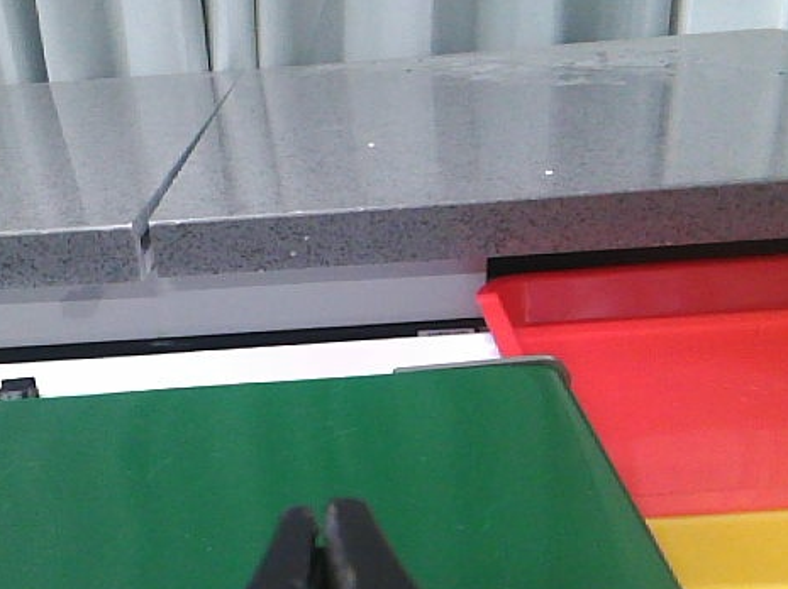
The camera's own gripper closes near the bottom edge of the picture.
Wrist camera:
- how much to nudge the hand left or right for the red plastic tray at <717, 369>
Answer in centimetres.
- 23.0cm right
- Please say distance from gripper finger tip until the yellow plastic tray at <778, 574>. Answer in centimetres.
- approximately 28.9cm
- What is the depth gap between the gripper fingertips and the red plastic tray at <717, 369>, along the approach direction only, in centimetres?
- approximately 36.0cm
- Figure out the distance from the fingertips to the green conveyor belt. Answer in centimetres.
- approximately 21.3cm
